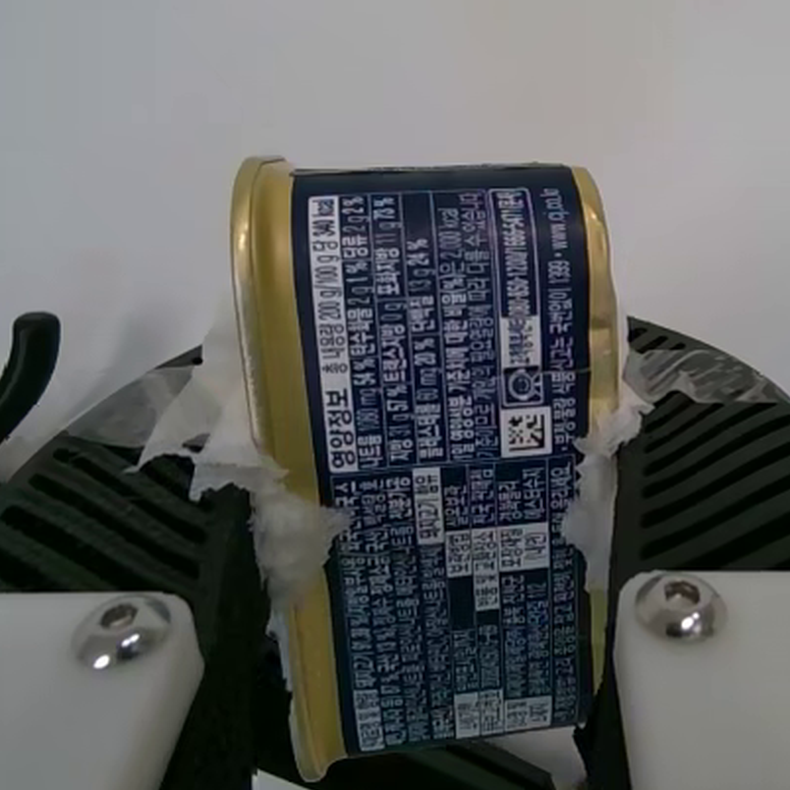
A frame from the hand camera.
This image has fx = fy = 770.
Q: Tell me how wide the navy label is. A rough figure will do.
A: I'd put it at 34 mm.
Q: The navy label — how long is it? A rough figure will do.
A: 80 mm, roughly.
